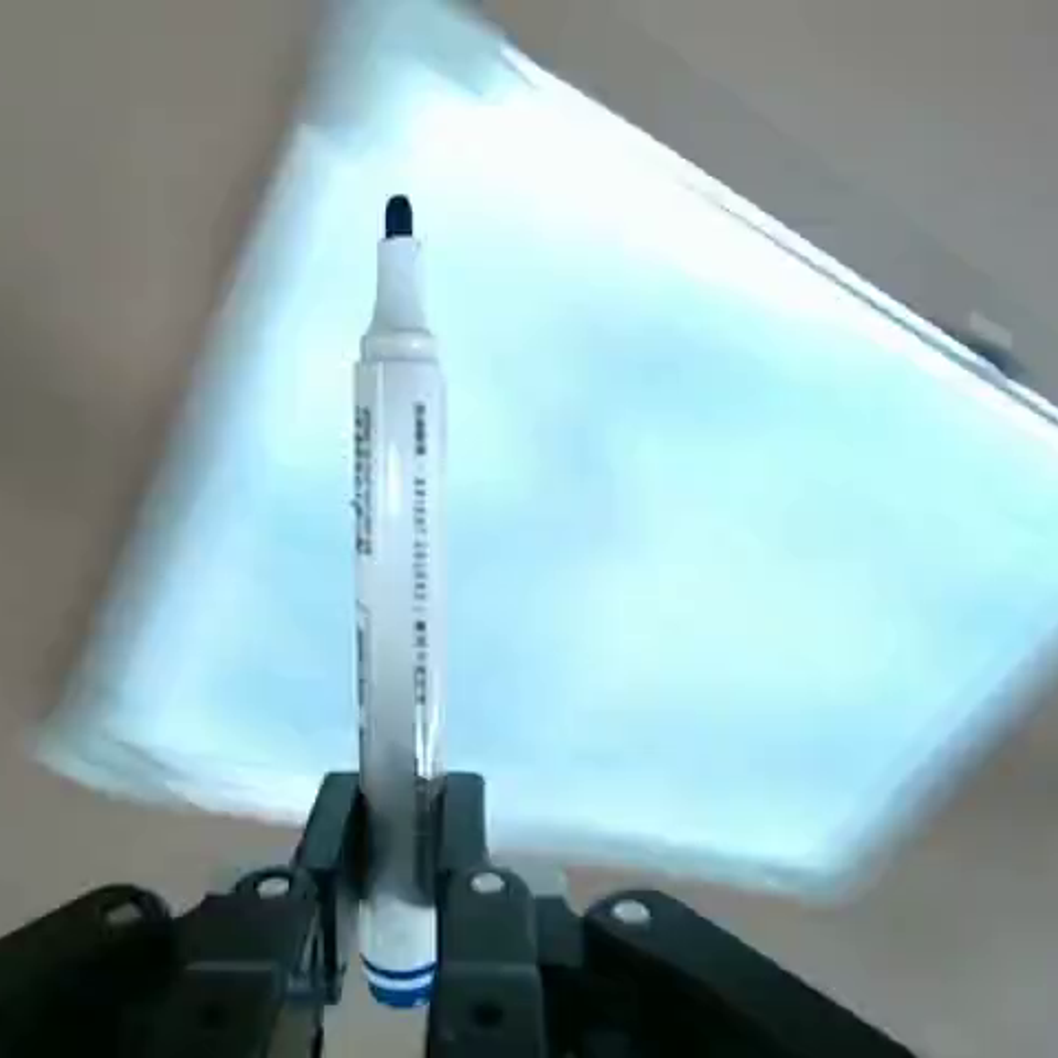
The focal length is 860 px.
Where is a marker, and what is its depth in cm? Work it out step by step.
Pixel: (395, 571)
Edges: (398, 197), (398, 1006)
Size in the image = 1006 - 197 = 809 px
Physical size ~ 13.6 cm
Depth = focal length * physical size / size in the image = 860 * 13.6 / 809 = 14.5 cm
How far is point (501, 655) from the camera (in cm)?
37.0
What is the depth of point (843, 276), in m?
0.32
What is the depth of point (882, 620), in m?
0.42
